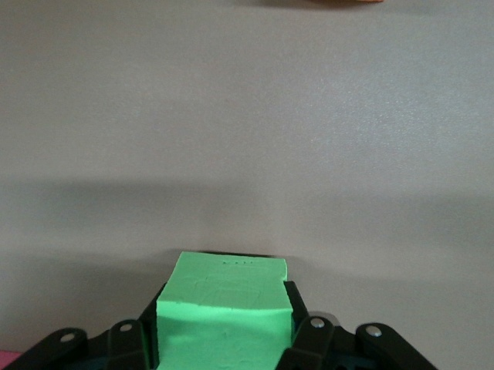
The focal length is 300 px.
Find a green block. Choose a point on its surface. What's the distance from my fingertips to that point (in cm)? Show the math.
Where the fingertips would meet: at (229, 294), depth: about 16.4 cm
Green block: at (224, 307), depth: about 12.0 cm
Ahead = object depth - fingertip depth = 12.0 - 16.4 = -4.4 cm
Right of the fingertips: about 0.1 cm
Down from the fingertips: about -1.1 cm
Total distance = sqrt(ahead^2 + right^2 + down^2) = sqrt((-4.4)^2 + 0.1^2 + (-1.1)^2) = 4.5 cm
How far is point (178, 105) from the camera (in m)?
0.18
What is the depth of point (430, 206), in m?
0.19
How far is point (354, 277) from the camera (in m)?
0.19
